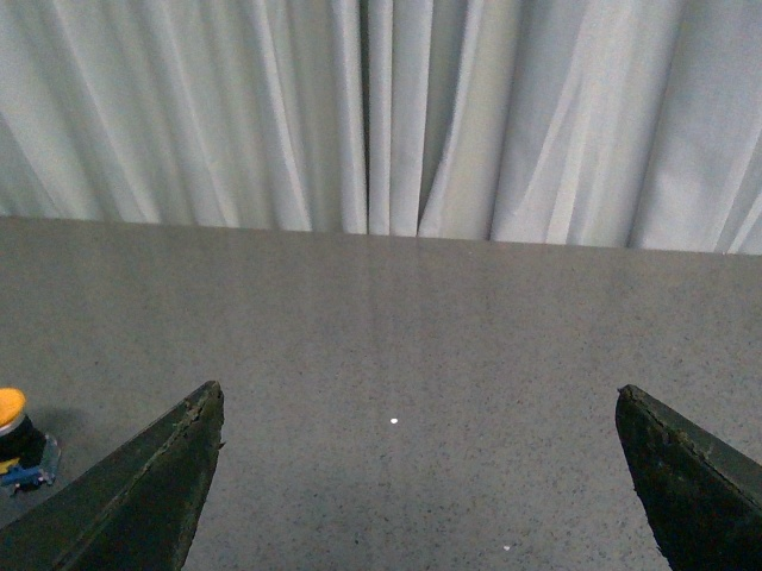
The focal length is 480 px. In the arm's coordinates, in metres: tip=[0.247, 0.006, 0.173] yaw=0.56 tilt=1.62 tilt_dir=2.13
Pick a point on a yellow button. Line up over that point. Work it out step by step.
Yellow button: pixel (12, 397)
Spot straight below the gripper: below the image
Offset right in the image ≈ -0.275 m
Offset up in the image ≈ 0.184 m
Image right, in the arm's axes = (cos(yaw), sin(yaw)) = (cos(0.56), sin(0.56)) = (0.847, 0.531)
Image up, in the arm's axes = (-sin(yaw), cos(yaw)) = (-0.531, 0.847)
Move = offset right · image right + offset up · image up = -0.275 · (0.847, 0.531) + 0.184 · (-0.531, 0.847) = (-0.331, 0.010) m
New position = tip + move = (0.247, 0.006) + (-0.331, 0.010) = (-0.084, 0.016) m
Length of the move = √((-0.331)² + 0.010²) = 0.331 m
Lined up already (within 0.02 m)? 0.331 ≥ 0.02, so no
